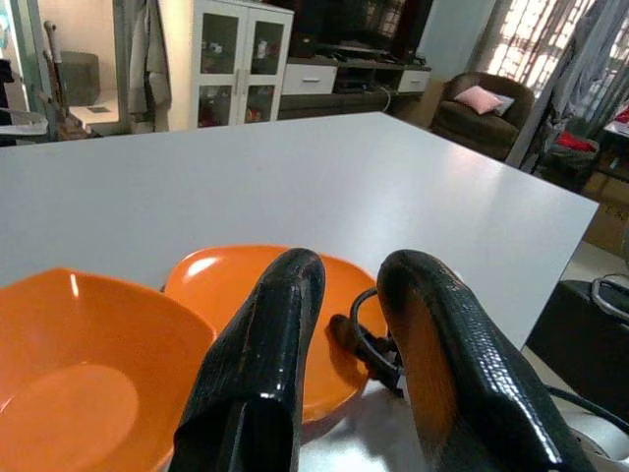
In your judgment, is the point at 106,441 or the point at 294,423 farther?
the point at 106,441

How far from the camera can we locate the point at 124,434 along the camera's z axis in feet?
0.934

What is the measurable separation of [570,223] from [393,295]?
905 millimetres

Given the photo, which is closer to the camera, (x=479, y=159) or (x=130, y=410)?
(x=130, y=410)

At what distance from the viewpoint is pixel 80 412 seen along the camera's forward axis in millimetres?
292

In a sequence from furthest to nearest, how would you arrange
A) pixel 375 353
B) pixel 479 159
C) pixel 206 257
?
pixel 479 159 → pixel 206 257 → pixel 375 353

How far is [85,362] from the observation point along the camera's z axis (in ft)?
1.048

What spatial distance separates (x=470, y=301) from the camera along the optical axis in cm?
7.3

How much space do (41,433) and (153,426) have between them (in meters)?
0.073

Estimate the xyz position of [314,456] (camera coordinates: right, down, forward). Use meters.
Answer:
(-0.004, 0.164, 0.301)

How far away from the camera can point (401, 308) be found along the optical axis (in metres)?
0.091

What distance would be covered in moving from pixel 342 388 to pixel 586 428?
0.605ft

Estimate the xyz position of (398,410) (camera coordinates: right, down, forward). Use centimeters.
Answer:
(6.9, 15.0, 34.9)

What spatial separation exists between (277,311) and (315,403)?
0.943ft

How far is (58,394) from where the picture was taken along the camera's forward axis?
298mm

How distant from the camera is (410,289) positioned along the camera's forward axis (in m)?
0.086

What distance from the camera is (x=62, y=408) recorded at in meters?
0.291

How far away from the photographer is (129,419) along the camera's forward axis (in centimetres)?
29.4

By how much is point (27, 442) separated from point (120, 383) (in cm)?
6.4

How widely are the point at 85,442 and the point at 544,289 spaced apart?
0.582m

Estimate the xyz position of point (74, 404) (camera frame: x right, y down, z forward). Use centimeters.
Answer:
(-18.1, 12.3, 29.5)

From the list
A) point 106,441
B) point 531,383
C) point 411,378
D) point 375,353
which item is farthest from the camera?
point 375,353
